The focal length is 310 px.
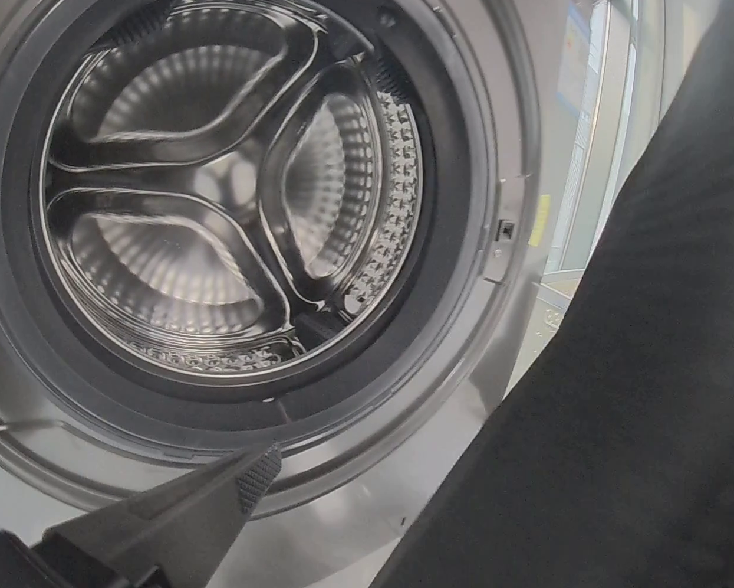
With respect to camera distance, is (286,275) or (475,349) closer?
(475,349)

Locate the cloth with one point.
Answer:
(700, 368)

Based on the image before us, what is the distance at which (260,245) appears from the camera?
17.30 inches

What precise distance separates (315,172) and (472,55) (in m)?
0.316

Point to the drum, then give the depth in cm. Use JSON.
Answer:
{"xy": [228, 180], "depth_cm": 38.5}

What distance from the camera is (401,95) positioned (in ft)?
0.713

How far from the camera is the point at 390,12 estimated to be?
5.63 inches

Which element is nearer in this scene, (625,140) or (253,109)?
(253,109)

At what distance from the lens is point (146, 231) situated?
36.5 centimetres

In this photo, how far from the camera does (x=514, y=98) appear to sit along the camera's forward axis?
0.205 meters

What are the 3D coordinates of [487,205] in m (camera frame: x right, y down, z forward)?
(0.099, -0.074, 0.237)

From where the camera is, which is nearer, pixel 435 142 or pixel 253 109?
pixel 435 142

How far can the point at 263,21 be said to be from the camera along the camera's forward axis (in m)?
0.316

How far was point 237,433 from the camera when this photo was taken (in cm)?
19.7

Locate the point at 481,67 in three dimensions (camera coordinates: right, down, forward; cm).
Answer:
(7.9, -16.9, 18.3)

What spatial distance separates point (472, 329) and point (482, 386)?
9.2 cm

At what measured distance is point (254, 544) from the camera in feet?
0.747

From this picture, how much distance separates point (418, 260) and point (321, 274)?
263 mm

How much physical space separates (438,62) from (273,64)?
0.299m
